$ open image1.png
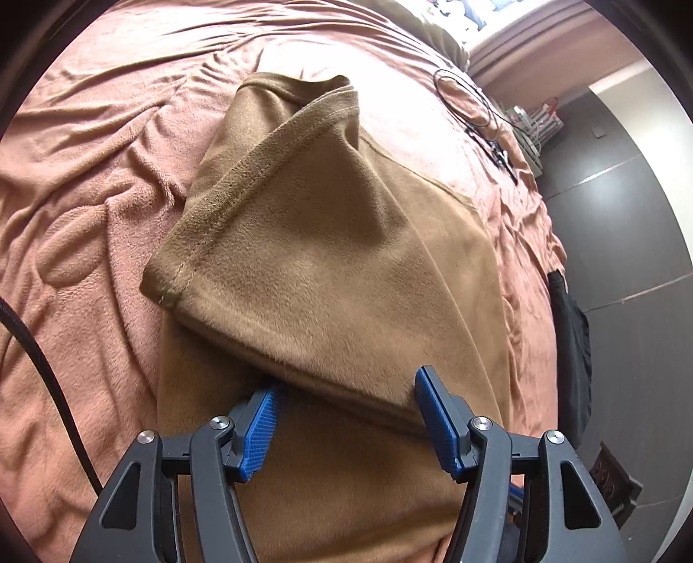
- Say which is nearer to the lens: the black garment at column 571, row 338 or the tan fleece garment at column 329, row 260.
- The tan fleece garment.
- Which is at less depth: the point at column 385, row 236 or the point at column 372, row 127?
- The point at column 385, row 236.
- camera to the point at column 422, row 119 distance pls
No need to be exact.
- 12 inches.
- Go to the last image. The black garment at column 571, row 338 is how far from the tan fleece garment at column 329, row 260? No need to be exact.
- 20 inches.
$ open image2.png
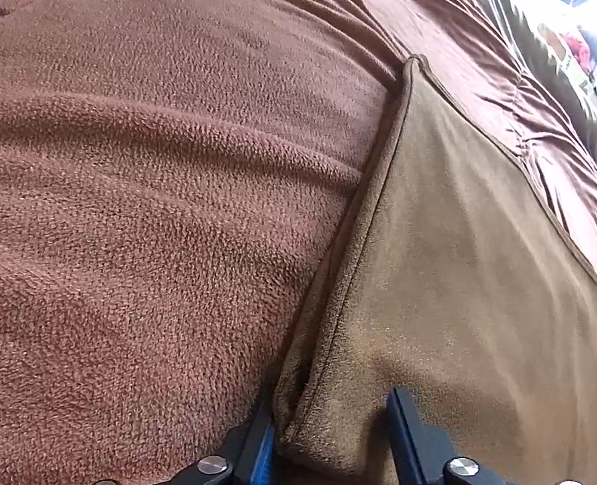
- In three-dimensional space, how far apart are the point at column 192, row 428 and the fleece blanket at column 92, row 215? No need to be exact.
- 3 inches.
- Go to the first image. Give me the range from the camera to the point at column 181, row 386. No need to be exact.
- 3 inches.
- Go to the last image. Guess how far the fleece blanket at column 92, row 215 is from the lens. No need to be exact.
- 4 inches.
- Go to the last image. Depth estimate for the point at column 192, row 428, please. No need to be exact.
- 4 inches.
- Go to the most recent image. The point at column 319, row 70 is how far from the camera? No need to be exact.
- 8 inches.
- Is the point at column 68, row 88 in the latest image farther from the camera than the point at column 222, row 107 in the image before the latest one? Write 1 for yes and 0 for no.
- 0
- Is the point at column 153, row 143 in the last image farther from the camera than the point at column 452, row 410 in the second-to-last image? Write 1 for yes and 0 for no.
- 1
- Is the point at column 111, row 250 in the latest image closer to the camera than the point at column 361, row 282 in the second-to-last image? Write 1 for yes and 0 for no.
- 1
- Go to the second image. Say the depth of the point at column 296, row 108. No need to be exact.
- 7 inches.
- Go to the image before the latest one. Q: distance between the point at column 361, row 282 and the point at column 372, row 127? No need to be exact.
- 8 inches.
